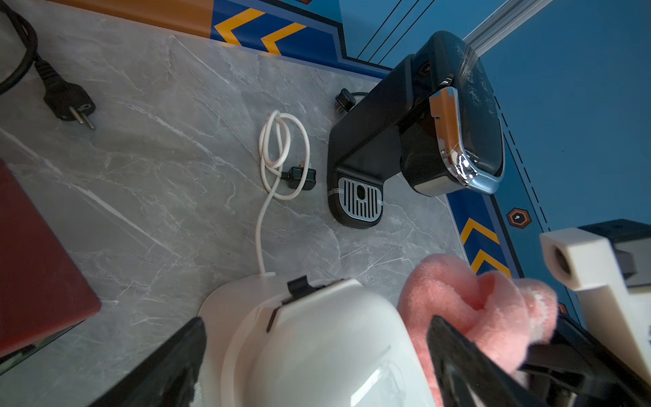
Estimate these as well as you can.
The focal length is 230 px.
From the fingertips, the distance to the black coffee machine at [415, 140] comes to 0.258 meters.
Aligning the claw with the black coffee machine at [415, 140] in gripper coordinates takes 0.123 meters right and 0.021 meters up.
